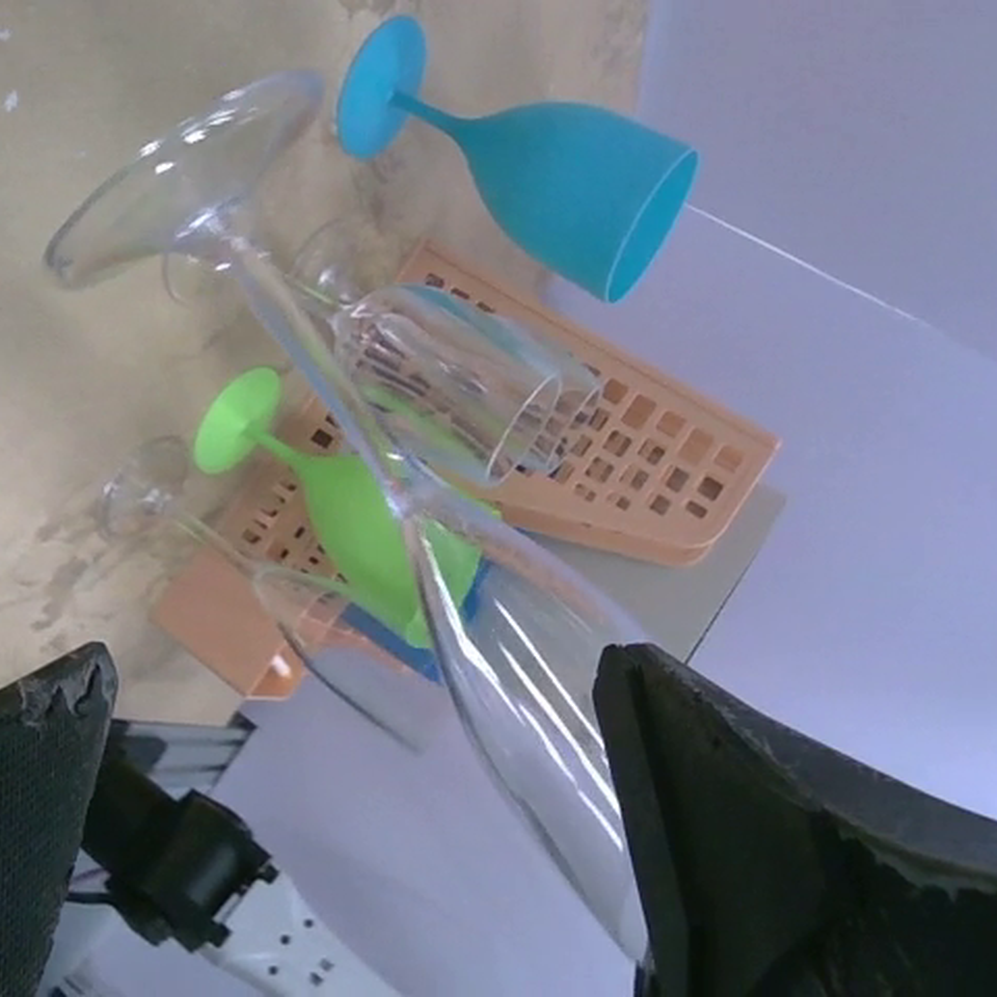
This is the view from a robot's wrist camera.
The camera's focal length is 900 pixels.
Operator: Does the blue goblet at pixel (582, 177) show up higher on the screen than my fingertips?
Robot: Yes
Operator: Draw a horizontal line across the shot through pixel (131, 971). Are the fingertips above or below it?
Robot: Above
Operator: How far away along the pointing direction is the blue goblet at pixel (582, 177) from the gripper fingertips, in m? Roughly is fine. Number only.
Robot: 0.30
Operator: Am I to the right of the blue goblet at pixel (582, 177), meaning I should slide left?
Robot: No
